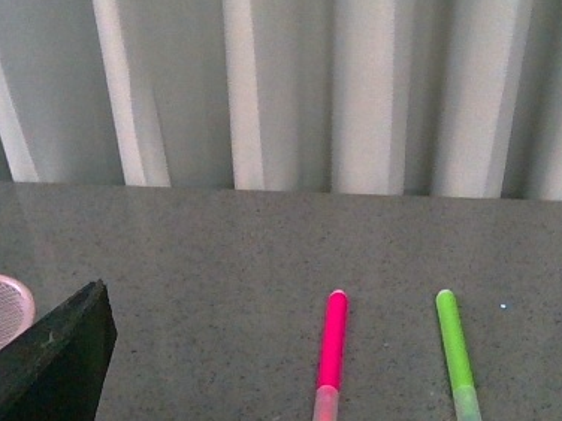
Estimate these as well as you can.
1. Please tell me the depth of the point at (437,212) as seen from the camera. Answer in centimeters.
60.8 centimetres
2. Is the point at (168,117) less than 30 centimetres out from the lens?
No
3. Camera-to-point at (130,57) range, in centimeters?
57.1 centimetres
4. please estimate depth for the point at (32,21)
Answer in centimeters.
58.4 centimetres
5. How far off is the point at (480,211) from whoever took this picture, in centimeters?
60.9 centimetres
